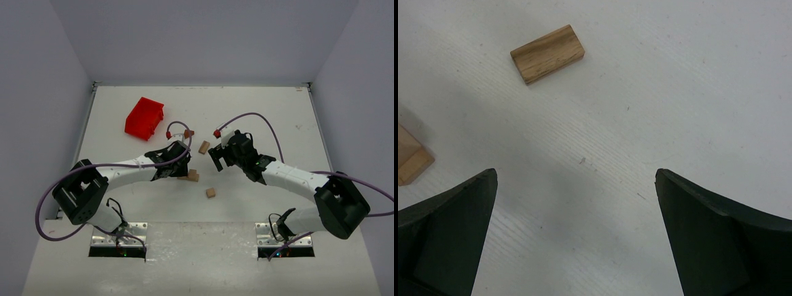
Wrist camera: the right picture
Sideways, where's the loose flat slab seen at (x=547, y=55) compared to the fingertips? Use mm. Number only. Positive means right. -28
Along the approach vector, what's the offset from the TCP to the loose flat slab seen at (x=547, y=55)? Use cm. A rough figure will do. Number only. 12
